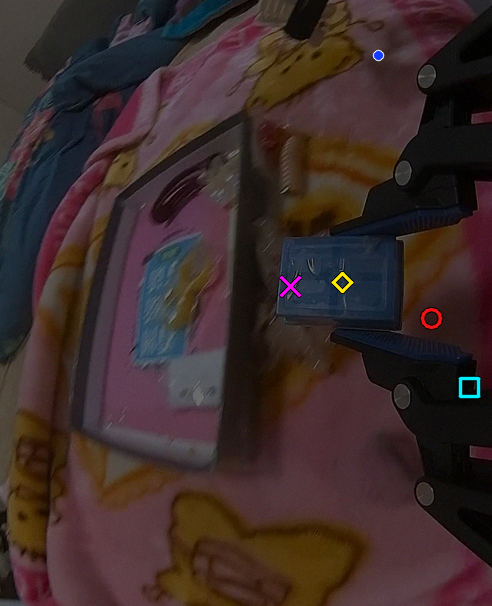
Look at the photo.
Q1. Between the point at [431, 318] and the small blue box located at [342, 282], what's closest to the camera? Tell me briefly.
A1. Going with the small blue box located at [342, 282].

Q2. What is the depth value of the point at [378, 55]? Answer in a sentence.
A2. It's roughly 9.0 inches from the lens.

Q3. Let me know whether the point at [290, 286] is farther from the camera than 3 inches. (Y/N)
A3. Y.

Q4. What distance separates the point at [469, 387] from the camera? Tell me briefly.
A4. Somewhere near 2.3 inches.

